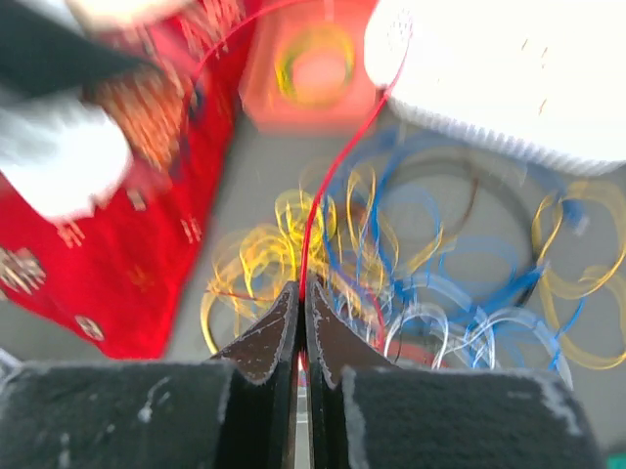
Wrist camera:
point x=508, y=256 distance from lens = 445 mm
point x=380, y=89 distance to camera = 493 mm
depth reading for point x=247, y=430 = 39 mm
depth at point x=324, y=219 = 497 mm
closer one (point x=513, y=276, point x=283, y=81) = point x=513, y=276
